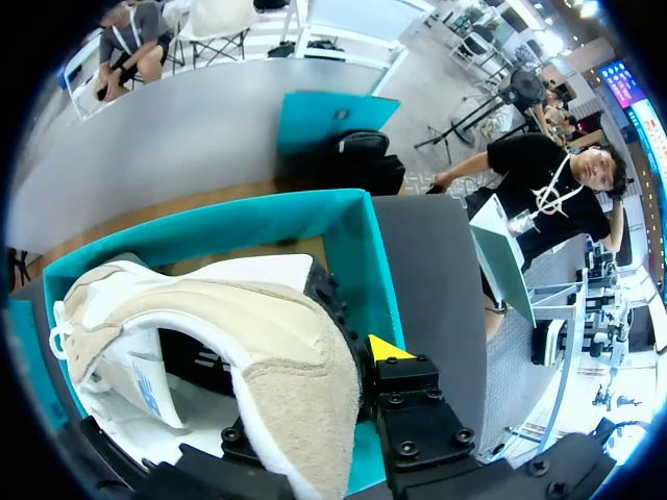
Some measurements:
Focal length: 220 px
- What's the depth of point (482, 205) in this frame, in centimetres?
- It's roughly 72.4 cm from the lens.
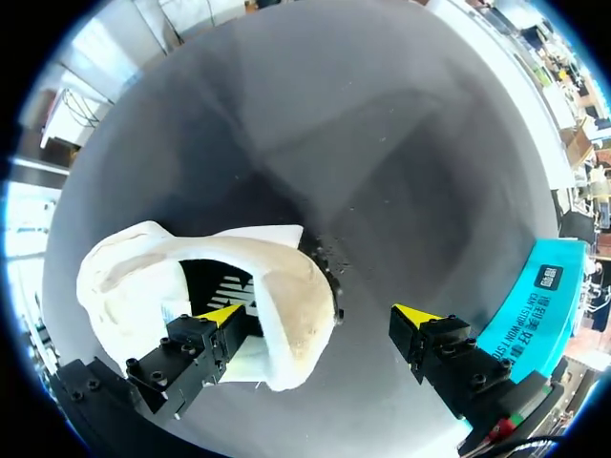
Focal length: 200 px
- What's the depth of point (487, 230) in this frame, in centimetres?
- It's roughly 20.6 cm from the lens.
